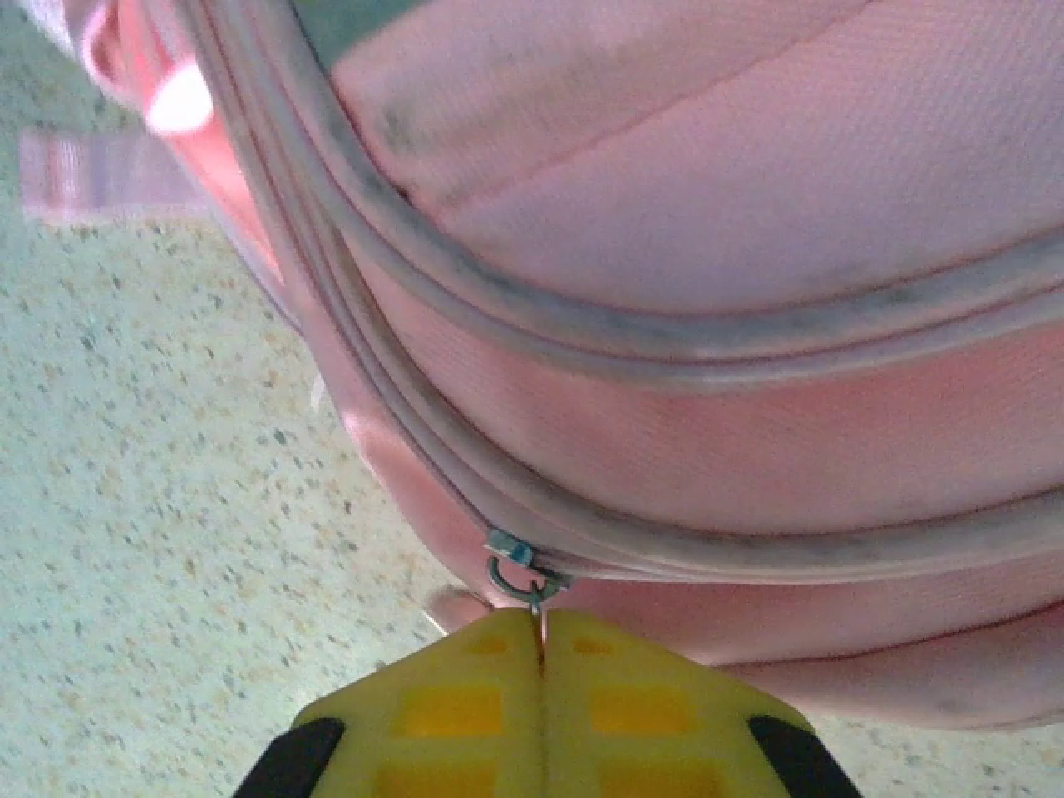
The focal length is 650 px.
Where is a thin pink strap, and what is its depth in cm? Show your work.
Pixel: (112, 175)
Endpoints: (113, 134), (115, 220)
Span in the image = √((115 - 113)² + (220 - 134)²) = 86 px
True span ≈ 2.7 cm
Distance = focal length × true span / span in the image = 650 × 2.7 / 86 = 20.4 cm
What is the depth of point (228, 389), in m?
0.20
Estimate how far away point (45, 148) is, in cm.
20.4
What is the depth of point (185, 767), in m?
0.20
